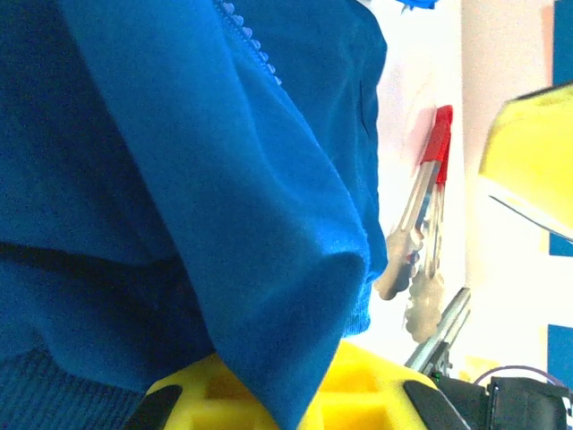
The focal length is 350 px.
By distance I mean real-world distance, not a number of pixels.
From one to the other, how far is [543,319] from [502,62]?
18.18 inches

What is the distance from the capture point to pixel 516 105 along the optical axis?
0.111 meters

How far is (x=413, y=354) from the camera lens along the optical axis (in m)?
0.404

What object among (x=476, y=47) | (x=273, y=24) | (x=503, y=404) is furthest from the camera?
(x=476, y=47)

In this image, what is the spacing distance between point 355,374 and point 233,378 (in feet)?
0.084

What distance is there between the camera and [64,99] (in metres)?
0.077

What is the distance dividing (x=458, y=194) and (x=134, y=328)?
0.593 meters

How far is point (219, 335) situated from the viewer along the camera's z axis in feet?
0.201

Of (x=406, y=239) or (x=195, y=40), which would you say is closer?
(x=195, y=40)

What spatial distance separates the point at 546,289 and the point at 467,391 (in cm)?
33.4

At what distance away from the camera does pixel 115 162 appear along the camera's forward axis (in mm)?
80

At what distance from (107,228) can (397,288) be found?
0.827 feet

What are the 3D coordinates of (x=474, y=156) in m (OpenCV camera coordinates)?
(0.347, -0.107, 0.646)

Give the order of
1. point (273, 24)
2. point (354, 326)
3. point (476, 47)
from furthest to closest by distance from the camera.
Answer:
point (476, 47) > point (354, 326) > point (273, 24)

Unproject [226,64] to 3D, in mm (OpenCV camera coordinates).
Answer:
(-11, -28, 66)

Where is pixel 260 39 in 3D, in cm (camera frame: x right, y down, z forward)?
(-1.1, -7.4, 14.8)

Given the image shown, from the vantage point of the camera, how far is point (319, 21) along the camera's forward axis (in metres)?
0.170

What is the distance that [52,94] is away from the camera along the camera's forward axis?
0.252ft

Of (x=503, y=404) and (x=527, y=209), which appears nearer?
(x=527, y=209)

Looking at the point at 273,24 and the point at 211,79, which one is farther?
the point at 273,24

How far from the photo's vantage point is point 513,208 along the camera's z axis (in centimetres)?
11.3

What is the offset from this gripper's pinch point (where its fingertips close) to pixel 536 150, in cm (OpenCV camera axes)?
(7.2, -5.4, 0.9)

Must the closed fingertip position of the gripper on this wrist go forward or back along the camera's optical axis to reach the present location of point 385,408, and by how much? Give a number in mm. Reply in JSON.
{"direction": "back", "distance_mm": 35}

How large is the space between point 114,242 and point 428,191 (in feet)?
1.113

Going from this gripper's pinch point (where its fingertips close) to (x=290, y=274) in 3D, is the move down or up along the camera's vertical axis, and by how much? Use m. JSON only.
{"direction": "up", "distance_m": 0.025}

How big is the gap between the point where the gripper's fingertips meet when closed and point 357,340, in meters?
0.215

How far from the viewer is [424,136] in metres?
0.426
